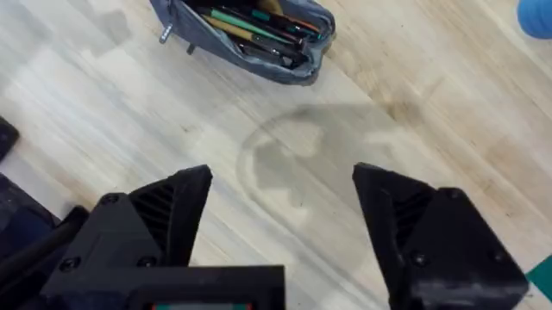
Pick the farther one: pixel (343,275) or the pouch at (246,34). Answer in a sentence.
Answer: Seen from the camera, of pixel (343,275) and the pouch at (246,34) the further one is pixel (343,275).
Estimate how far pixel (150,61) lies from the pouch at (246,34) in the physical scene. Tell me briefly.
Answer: The pouch at (246,34) and pixel (150,61) are 14.8 centimeters apart.
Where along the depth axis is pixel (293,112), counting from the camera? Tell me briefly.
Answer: The range from the camera to pixel (293,112) is 45.1 centimeters.
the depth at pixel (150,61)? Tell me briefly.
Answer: Pixel (150,61) lies at roughly 44.6 centimeters from the camera.
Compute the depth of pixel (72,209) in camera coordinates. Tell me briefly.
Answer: The depth at pixel (72,209) is 47.7 centimeters.
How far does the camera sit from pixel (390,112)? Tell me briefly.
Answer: Pixel (390,112) sits 44.7 centimeters from the camera.
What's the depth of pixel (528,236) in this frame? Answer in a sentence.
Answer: From the look of it, pixel (528,236) is 46.9 centimeters from the camera.
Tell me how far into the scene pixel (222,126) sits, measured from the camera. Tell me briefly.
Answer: The range from the camera to pixel (222,126) is 45.7 centimeters.
